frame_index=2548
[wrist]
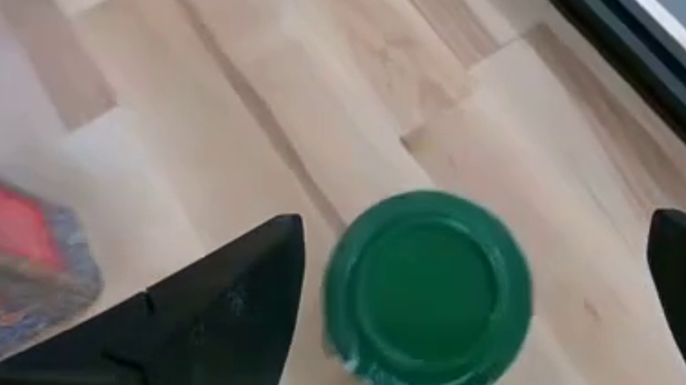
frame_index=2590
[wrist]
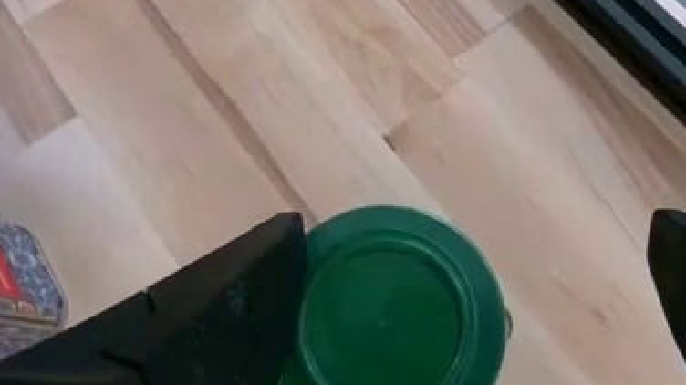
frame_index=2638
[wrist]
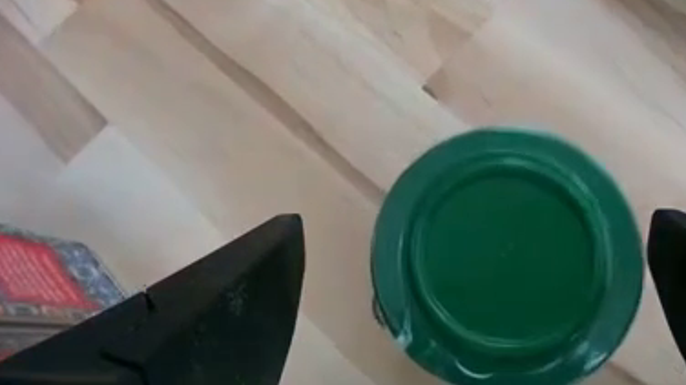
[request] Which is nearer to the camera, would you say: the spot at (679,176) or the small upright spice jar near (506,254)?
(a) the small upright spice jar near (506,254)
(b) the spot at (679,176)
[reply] a
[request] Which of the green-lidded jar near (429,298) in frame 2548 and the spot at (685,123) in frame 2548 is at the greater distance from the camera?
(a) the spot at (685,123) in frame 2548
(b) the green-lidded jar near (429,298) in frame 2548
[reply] a
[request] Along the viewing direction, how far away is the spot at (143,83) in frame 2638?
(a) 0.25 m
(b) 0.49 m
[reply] a
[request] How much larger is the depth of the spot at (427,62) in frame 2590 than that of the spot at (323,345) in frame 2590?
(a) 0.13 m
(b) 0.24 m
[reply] a
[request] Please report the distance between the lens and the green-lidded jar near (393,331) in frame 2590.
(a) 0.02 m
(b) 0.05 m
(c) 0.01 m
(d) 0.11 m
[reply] d
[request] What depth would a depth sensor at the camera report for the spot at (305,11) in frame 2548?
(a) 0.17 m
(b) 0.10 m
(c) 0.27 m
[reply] c
